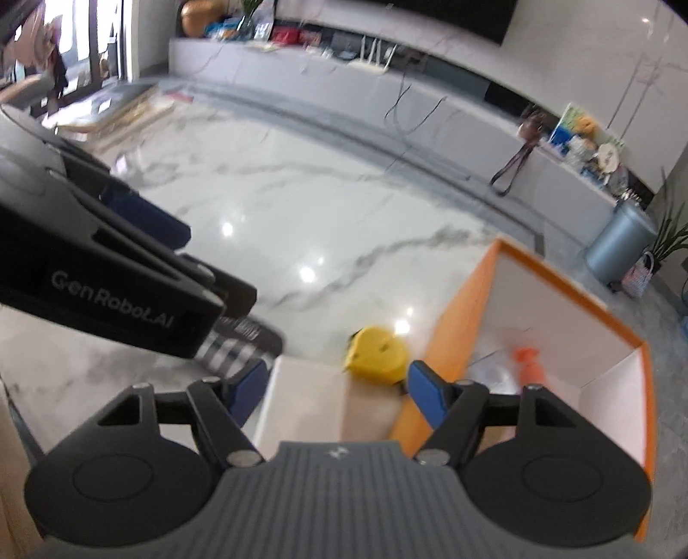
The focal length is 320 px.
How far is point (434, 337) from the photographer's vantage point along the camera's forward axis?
310 mm

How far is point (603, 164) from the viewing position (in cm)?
117.2

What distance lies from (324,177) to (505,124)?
1.41 metres

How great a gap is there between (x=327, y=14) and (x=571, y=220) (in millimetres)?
1846

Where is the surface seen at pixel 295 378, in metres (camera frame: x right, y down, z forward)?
(-0.034, 0.067, 0.236)

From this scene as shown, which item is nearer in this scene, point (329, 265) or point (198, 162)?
point (329, 265)

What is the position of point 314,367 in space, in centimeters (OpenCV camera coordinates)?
(-2.0, 6.0, 24.5)

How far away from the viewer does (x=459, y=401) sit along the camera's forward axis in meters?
0.08

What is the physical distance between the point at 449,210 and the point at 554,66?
149.0 centimetres

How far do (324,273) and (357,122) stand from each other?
1.56m

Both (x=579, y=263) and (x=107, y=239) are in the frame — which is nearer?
(x=107, y=239)

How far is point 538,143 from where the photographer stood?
4.196 ft

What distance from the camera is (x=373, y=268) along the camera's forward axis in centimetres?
36.6

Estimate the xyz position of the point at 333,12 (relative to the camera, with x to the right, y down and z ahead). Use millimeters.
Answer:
(-42, -1672, 1406)

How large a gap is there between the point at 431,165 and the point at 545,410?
158.6 cm

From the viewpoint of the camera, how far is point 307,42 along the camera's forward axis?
1609 mm

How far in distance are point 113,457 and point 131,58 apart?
2965 millimetres

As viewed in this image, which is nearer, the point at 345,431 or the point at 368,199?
the point at 345,431

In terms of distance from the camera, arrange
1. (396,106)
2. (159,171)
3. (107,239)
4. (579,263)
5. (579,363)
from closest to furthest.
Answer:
(107,239)
(579,363)
(159,171)
(579,263)
(396,106)

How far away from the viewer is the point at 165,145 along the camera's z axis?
458mm

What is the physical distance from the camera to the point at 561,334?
273 mm

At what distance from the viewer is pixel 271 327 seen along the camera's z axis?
0.29m

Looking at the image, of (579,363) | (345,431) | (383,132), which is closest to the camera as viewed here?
(345,431)
